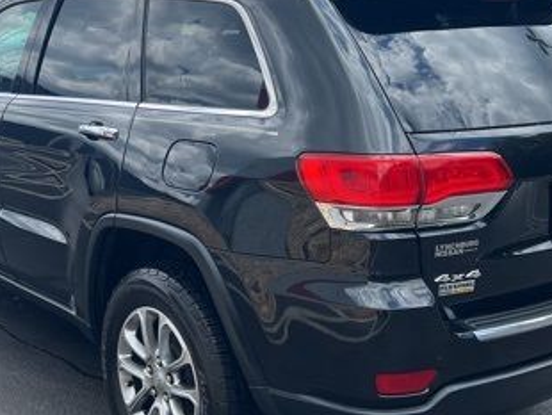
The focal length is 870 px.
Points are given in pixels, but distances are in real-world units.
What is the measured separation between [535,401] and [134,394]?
1.42 metres

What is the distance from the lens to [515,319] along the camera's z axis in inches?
106

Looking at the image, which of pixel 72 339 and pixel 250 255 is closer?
pixel 250 255

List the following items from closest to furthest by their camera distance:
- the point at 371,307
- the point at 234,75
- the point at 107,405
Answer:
the point at 371,307, the point at 234,75, the point at 107,405

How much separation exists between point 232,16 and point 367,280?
3.52 ft

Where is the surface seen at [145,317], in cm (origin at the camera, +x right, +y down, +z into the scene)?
(-47, 40, 313)

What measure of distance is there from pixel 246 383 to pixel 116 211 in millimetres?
804

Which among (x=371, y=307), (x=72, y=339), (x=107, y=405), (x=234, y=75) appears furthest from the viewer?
(x=72, y=339)

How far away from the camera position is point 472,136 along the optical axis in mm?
2583

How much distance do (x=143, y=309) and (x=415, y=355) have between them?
107 cm

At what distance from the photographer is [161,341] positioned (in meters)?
3.09

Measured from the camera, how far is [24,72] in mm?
3909

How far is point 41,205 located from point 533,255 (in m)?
2.01

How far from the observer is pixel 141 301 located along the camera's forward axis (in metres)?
3.09

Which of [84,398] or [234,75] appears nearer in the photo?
[234,75]

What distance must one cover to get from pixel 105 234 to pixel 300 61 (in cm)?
107

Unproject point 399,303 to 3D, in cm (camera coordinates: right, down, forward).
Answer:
(34, 27, 245)

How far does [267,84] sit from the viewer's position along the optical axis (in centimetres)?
276

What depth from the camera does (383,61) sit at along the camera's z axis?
2663 millimetres

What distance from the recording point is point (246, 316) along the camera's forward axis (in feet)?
8.87

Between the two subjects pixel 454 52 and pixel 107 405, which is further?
pixel 107 405

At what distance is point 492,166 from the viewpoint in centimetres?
256

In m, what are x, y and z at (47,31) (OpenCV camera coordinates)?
(-1.02, -0.79, 3.86)
